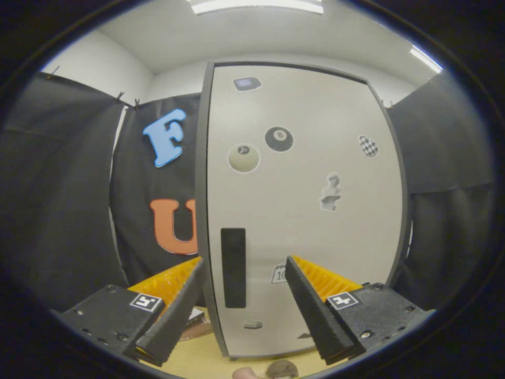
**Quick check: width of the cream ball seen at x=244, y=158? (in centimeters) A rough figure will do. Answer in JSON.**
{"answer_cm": 5}

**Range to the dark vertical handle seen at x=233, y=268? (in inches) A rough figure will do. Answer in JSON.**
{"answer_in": 9}

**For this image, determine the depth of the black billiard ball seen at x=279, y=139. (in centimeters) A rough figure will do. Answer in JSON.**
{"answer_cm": 24}

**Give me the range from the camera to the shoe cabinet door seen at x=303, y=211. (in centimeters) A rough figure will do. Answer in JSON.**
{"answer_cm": 23}

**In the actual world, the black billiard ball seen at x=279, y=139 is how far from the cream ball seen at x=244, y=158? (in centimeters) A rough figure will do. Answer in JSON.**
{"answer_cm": 6}

